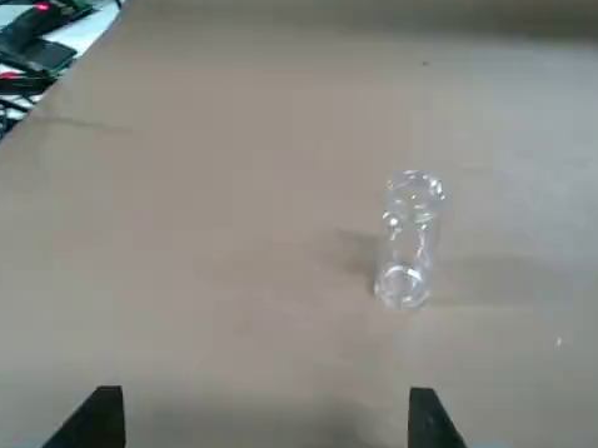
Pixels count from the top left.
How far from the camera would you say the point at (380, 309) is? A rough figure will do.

It's 24 cm away.

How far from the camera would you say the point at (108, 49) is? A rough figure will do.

It's 44 cm away.

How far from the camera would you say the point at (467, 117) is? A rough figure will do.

It's 33 cm away.

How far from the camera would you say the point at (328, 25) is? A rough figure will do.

It's 43 cm away.

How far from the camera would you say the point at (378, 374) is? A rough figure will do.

It's 22 cm away.

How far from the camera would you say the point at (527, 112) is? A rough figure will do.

It's 33 cm away.

